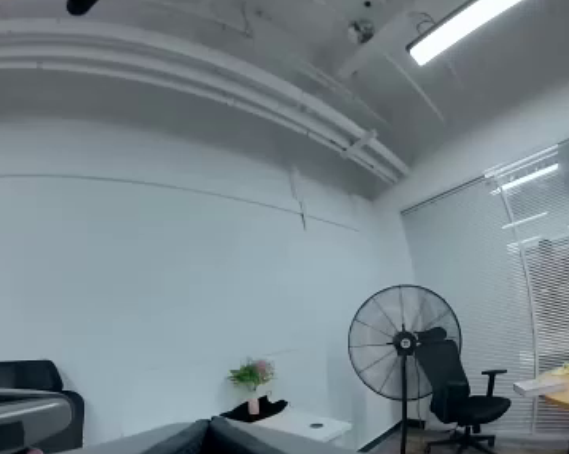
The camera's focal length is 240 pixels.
Prompt: From the camera, how far is the spot at pixel (348, 278)?
1: 1305 millimetres 2: 3550 millimetres 3: 2152 millimetres 4: 791 millimetres
Response: 3

Prompt: In this picture, how far from the camera is the desk located at (304, 429)?
1: 796 millimetres 2: 376 millimetres
Response: 1

Prompt: Give the depth of the spot at pixel (85, 205) relative to the camera.
1: 216 millimetres 2: 466 millimetres 3: 1004 millimetres 4: 2165 millimetres
Response: 3

Prompt: Could you estimate how far the spot at pixel (81, 275) is from the camera?
1: 1527 millimetres 2: 477 millimetres 3: 266 millimetres 4: 853 millimetres
Response: 4

